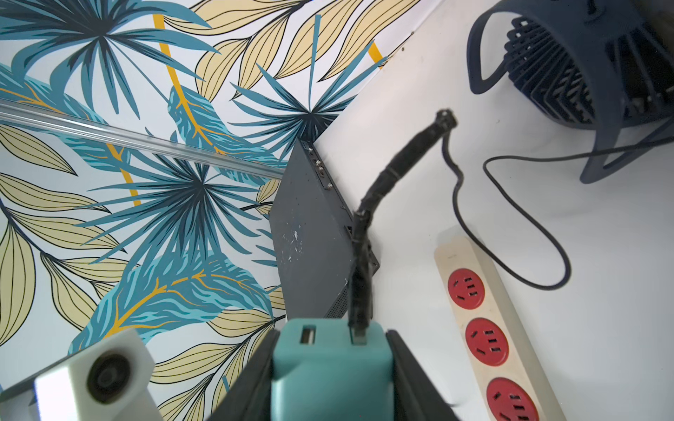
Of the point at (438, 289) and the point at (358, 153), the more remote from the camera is the point at (358, 153).
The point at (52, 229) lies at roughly 53.5 cm from the camera.
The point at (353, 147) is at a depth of 50.6 cm.
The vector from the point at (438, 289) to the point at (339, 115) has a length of 42.9 cm.
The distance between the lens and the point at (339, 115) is 57.5 cm.
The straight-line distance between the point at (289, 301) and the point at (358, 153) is 35.9 cm.
